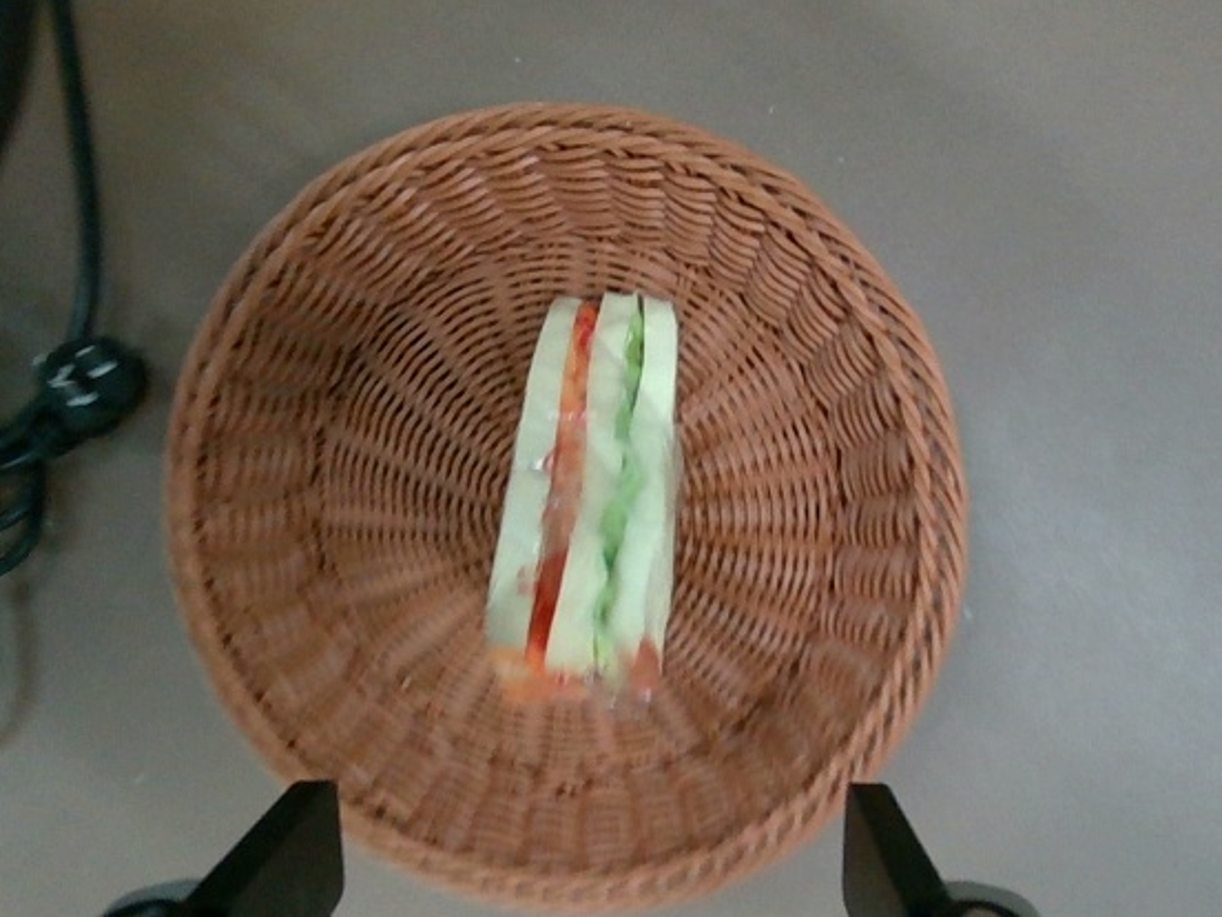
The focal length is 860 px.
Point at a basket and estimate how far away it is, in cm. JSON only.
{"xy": [348, 421], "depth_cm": 35.5}
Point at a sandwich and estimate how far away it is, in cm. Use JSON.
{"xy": [587, 510], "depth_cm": 26.0}
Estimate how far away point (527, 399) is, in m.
0.284
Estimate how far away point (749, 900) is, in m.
0.377
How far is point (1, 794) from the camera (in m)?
0.414
